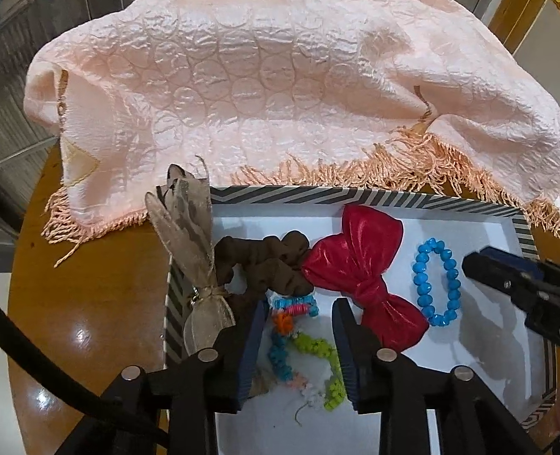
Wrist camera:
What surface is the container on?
It is on a shiny brown wooden surface.
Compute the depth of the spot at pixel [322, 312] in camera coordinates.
167 millimetres.
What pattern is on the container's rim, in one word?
Stripes
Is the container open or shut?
Open at the top
